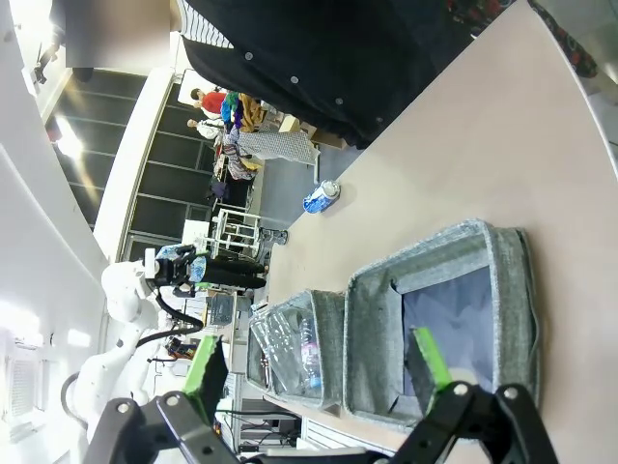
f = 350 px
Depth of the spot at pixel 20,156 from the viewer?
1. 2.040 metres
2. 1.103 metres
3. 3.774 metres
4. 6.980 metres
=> 1
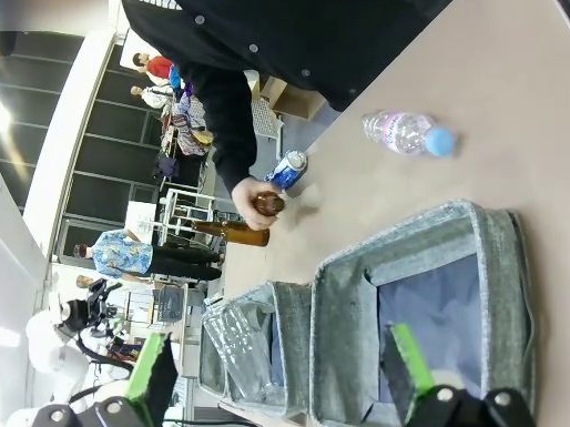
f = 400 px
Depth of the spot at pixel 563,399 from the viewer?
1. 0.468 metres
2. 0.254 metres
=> 2
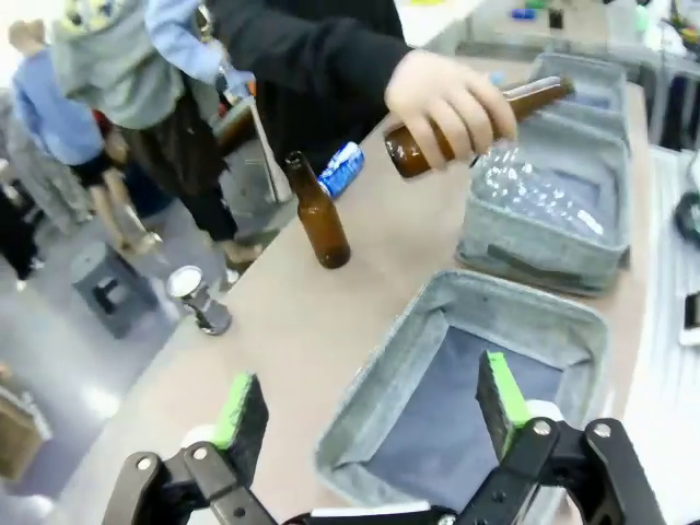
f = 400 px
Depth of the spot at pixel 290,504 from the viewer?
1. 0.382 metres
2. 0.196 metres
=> 1
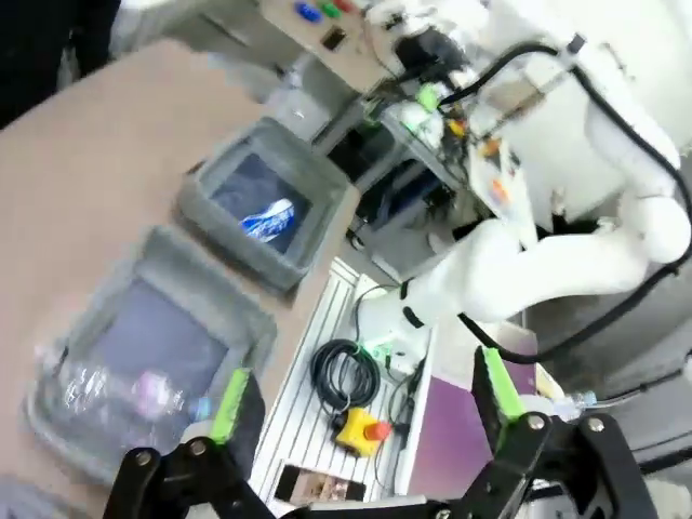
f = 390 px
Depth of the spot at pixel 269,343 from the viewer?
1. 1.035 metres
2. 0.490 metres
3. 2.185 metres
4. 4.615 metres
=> 2
